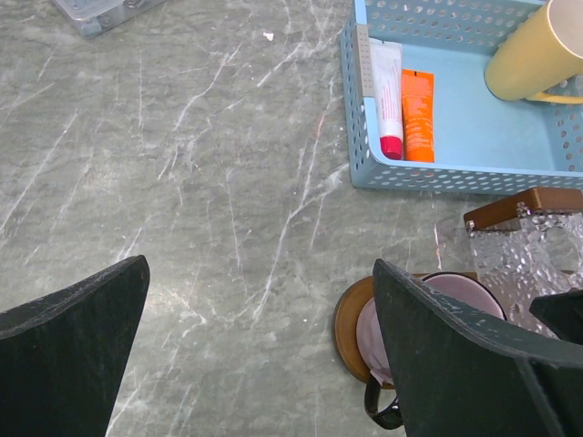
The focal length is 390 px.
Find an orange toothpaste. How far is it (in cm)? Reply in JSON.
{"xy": [416, 79], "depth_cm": 45.6}
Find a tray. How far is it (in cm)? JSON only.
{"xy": [513, 146], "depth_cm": 47.4}
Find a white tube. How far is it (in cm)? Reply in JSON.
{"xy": [384, 50], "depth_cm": 45.9}
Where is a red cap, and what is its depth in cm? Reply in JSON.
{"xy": [390, 141], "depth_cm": 40.7}
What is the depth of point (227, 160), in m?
0.397
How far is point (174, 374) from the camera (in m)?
0.335
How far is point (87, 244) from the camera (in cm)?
34.9
